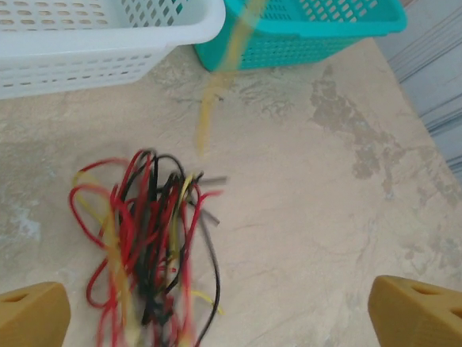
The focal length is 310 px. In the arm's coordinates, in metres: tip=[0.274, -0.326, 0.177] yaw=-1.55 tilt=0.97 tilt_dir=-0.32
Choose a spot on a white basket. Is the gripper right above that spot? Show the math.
White basket: pixel (32, 42)
Where the gripper would land: (119, 308)
Offset right in the picture ≈ -0.079 m
Offset up in the picture ≈ 0.118 m
Picture right, in the arm's axes = (cos(yaw), sin(yaw)) = (cos(-1.55), sin(-1.55)) = (0.021, -1.000)
Picture up, in the arm's axes = (-sin(yaw), cos(yaw)) = (1.000, 0.021)
Move = offset right · picture right + offset up · picture up = -0.079 · (0.021, -1.000) + 0.118 · (1.000, 0.021) = (0.116, 0.081) m
New position = tip + move = (0.274, -0.326) + (0.116, 0.081) = (0.390, -0.245) m
Length of the move = √(0.116² + 0.081²) = 0.141 m
Lined up (within 0.02 m)? 0.141 ≥ 0.02, so no
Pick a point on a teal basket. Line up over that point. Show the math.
Teal basket: pixel (305, 26)
Where the gripper would land: (119, 308)
Offset right in the picture ≈ 0.105 m
Offset up in the picture ≈ 0.220 m
Picture right, in the arm's axes = (cos(yaw), sin(yaw)) = (cos(-1.55), sin(-1.55)) = (0.021, -1.000)
Picture up, in the arm's axes = (-sin(yaw), cos(yaw)) = (1.000, 0.021)
Move = offset right · picture right + offset up · picture up = 0.105 · (0.021, -1.000) + 0.220 · (1.000, 0.021) = (0.222, -0.100) m
New position = tip + move = (0.274, -0.326) + (0.222, -0.100) = (0.496, -0.426) m
Length of the move = √(0.222² + (-0.100)²) = 0.243 m
Lined up before the move (within 0.02 m)? 0.243 ≥ 0.02, so no
